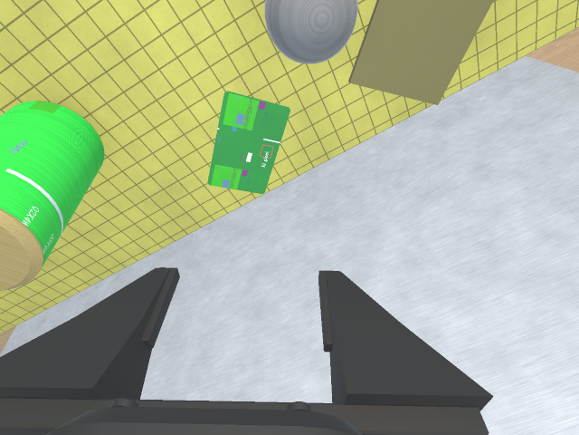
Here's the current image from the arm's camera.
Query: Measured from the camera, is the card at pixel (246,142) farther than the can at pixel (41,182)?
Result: Yes.
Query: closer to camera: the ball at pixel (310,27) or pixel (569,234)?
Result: ball at pixel (310,27)
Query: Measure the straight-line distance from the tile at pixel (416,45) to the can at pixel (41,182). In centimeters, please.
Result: 26.6
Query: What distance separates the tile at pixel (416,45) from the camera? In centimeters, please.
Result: 24.2
